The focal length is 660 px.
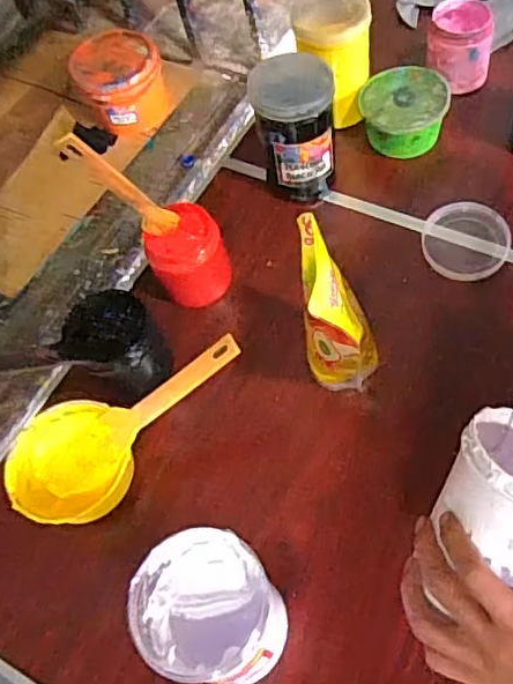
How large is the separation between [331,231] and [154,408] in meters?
0.309

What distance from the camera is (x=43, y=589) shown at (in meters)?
0.644

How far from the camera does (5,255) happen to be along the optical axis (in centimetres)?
160.6

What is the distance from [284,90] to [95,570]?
1.705ft

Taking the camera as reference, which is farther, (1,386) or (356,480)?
(1,386)

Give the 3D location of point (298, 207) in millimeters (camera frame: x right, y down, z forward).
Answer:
(54, -171, 816)

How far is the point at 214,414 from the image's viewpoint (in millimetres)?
715

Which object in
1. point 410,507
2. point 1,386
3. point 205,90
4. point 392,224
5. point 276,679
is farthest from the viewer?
point 205,90

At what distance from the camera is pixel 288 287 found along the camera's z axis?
2.580ft

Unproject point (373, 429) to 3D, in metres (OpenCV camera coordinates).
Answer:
(0.124, 0.089, 0.692)

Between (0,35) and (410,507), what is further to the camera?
(0,35)

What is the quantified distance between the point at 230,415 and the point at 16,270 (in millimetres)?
1030

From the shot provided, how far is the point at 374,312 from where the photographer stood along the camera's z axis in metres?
0.733

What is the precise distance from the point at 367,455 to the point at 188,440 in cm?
18.5

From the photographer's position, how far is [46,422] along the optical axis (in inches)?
26.27

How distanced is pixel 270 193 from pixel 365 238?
0.145 metres

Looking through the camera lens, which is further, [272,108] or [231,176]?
[231,176]

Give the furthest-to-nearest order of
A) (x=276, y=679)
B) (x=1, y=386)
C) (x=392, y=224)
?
1. (x=1, y=386)
2. (x=392, y=224)
3. (x=276, y=679)

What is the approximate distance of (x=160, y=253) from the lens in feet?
2.321

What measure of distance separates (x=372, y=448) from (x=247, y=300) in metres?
0.227

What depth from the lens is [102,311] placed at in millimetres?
698

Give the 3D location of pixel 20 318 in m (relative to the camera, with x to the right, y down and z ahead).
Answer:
(-0.532, -0.059, 1.540)

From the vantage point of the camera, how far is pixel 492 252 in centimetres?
74.1
